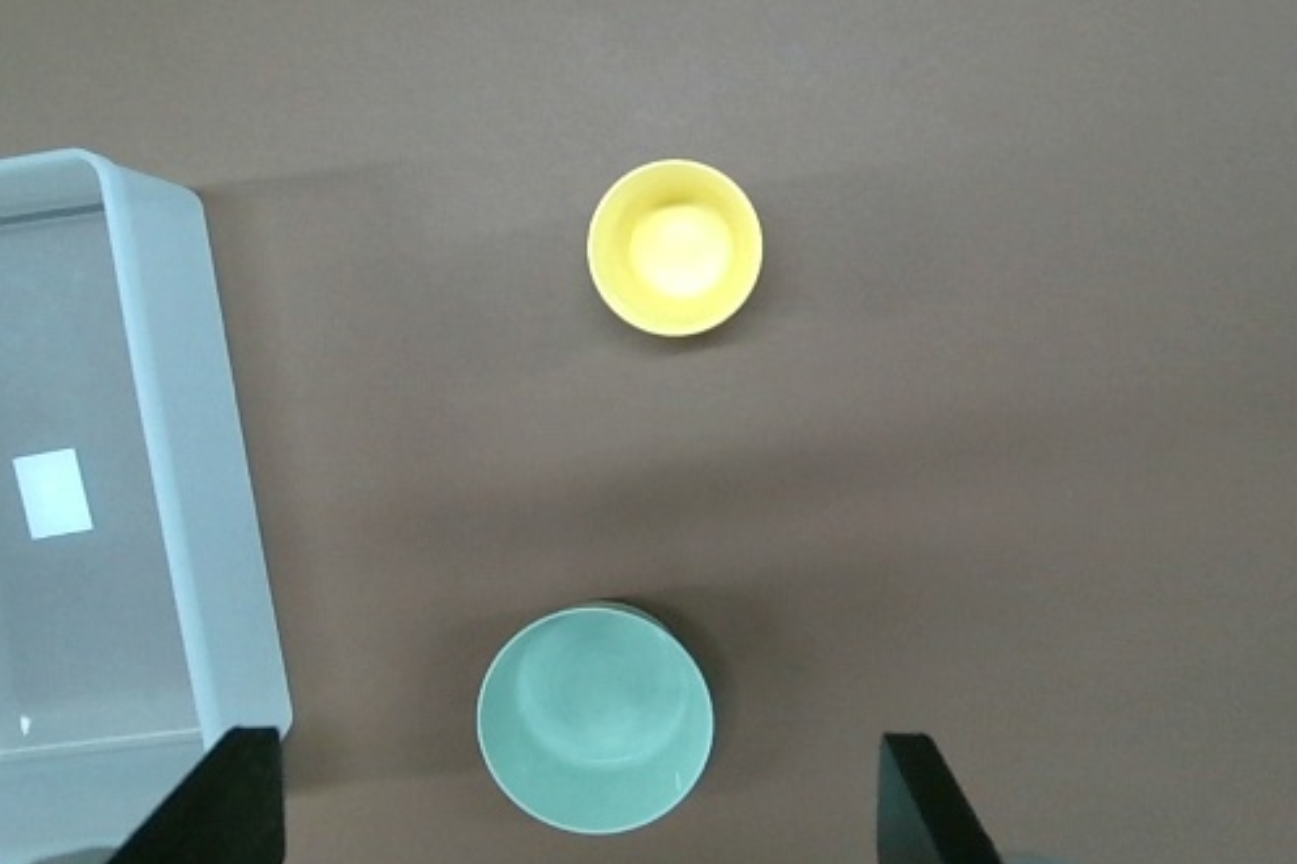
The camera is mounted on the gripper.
Input: I'd like to know the distance between the bowl at (x=593, y=721) and the cup at (x=677, y=249).
Options: 0.262 m | 0.135 m
Output: 0.262 m
Input: Find the true width of the bowl.
Options: 0.120 m | 0.562 m | 0.259 m
Output: 0.120 m
Input: I'd like the distance from the camera to the bowl.
Options: 0.553 m | 0.263 m
Output: 0.553 m
